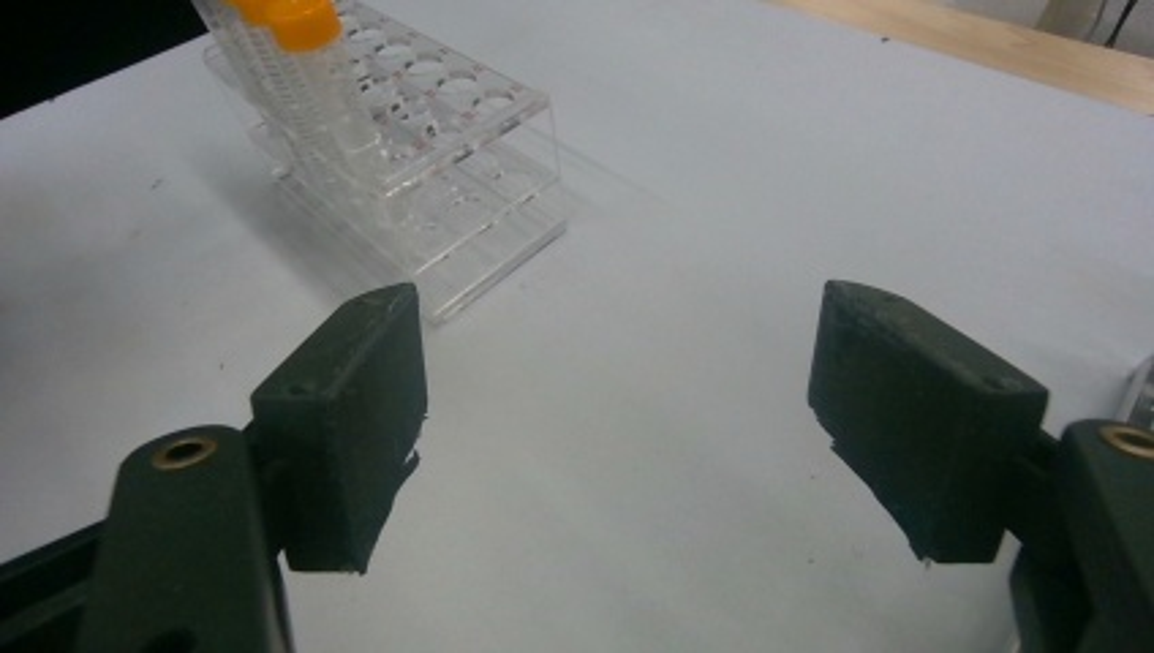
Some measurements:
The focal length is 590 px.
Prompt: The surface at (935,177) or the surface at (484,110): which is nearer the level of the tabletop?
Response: It's the surface at (935,177).

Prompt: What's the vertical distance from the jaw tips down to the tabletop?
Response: The tips are 105 mm up.

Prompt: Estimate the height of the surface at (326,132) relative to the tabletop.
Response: Its height is 71 mm.

